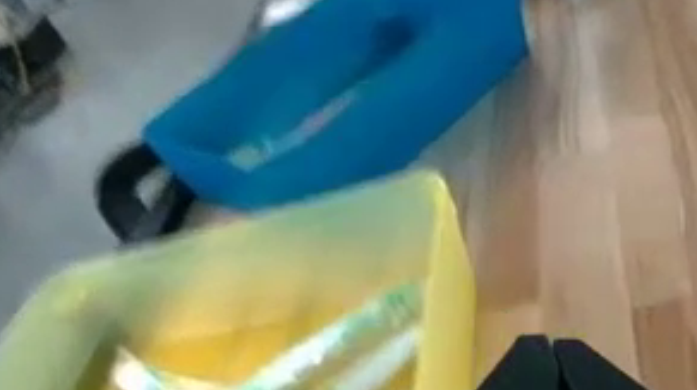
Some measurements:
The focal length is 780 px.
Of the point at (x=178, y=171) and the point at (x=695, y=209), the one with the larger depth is the point at (x=178, y=171).
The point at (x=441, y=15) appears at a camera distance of 64.2 cm.
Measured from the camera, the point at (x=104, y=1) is 526.5 cm away.
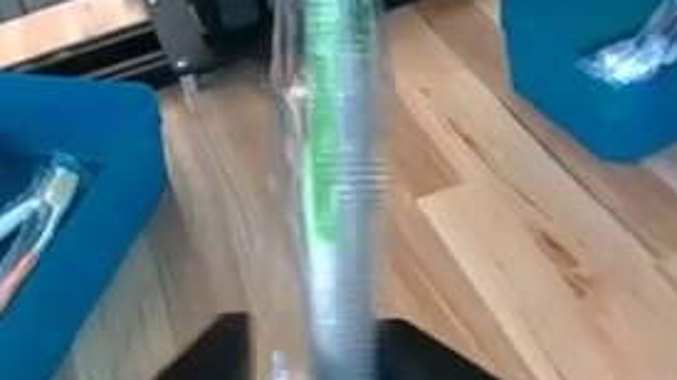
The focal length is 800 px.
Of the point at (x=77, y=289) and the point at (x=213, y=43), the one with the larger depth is the point at (x=213, y=43).
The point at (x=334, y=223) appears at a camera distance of 10.6 cm.
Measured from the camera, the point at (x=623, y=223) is 46.8 cm away.
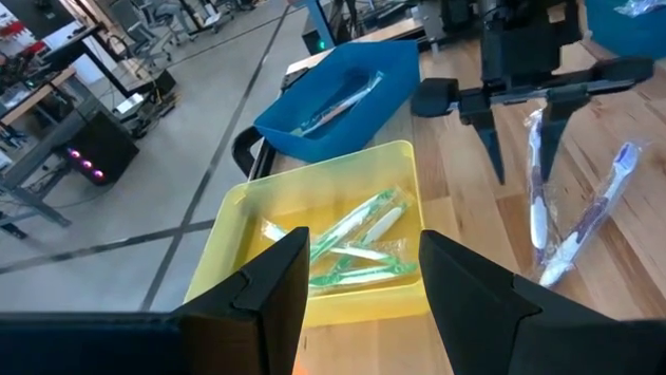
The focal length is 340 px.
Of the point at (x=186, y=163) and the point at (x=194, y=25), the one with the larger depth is the point at (x=194, y=25).
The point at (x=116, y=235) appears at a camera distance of 241.0 cm.
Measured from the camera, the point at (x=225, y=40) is 489.7 cm away.
